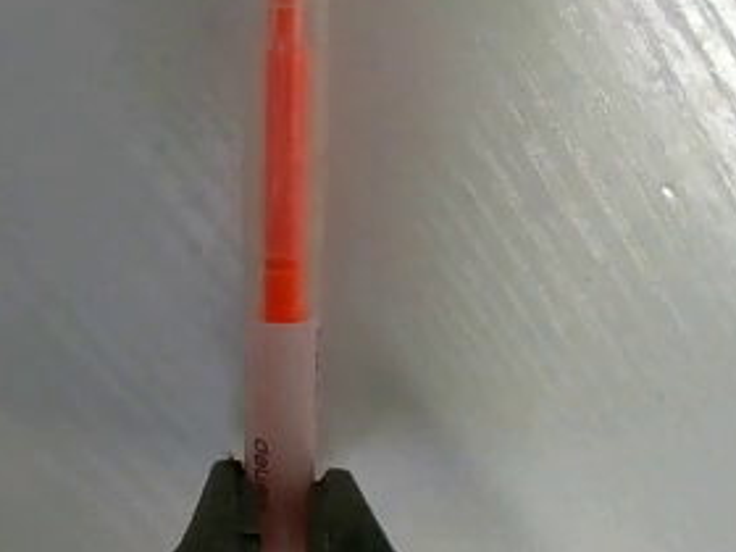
(1) Find the depth of the surface at x=524, y=103.
Solution: 131 millimeters
(2) Distance of the surface at x=24, y=534 from the lens?
Solution: 168 millimeters
(3) Tell me the distance between the camera and the surface at x=392, y=140.
Solution: 134 millimeters
